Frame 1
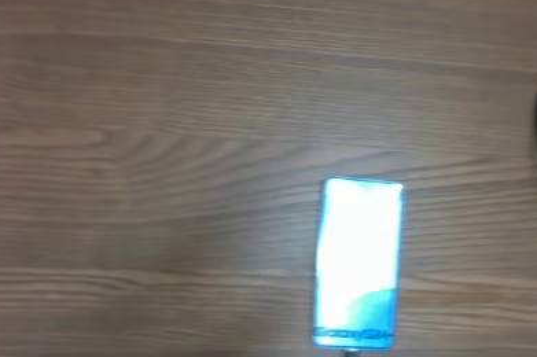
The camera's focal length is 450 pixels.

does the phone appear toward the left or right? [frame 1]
right

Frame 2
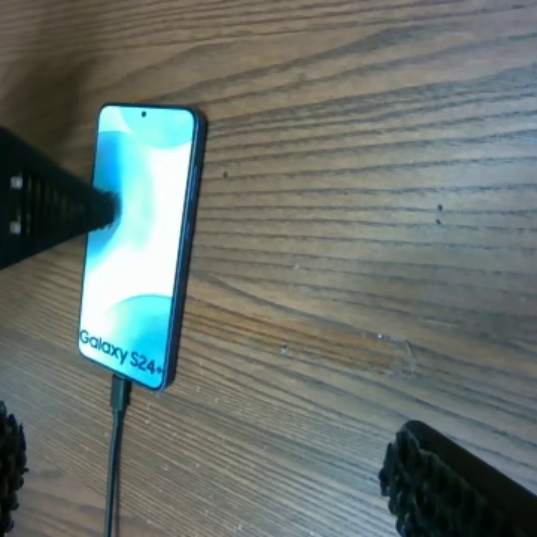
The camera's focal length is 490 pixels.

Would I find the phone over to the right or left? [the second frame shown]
left

